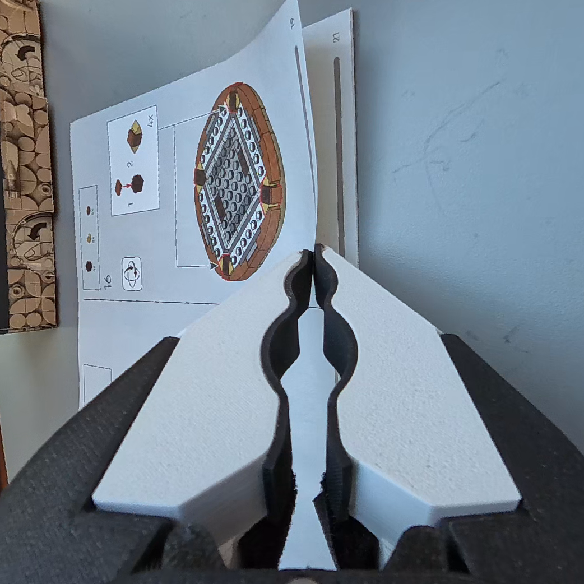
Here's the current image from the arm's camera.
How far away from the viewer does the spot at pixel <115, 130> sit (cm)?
22.8

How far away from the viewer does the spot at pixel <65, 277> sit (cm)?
26.4

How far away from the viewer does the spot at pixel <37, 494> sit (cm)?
6.8

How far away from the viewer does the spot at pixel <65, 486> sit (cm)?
6.9

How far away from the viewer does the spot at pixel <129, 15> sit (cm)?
21.8

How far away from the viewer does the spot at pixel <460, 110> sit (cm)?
12.5

